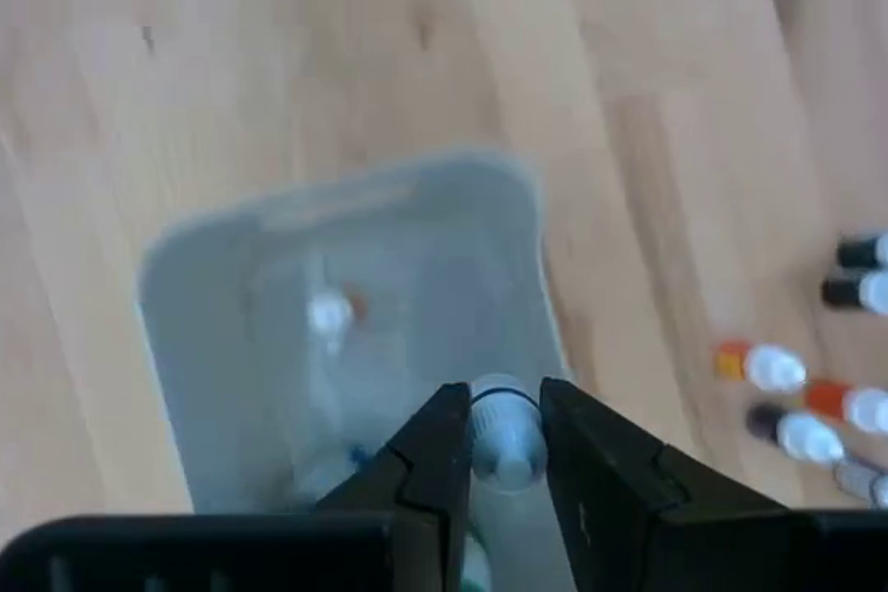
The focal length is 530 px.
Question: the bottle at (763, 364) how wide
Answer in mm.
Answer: 19mm or so.

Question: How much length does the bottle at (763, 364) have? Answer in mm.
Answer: Around 42mm long.

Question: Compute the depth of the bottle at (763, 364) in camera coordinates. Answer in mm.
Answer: It's 228mm away.

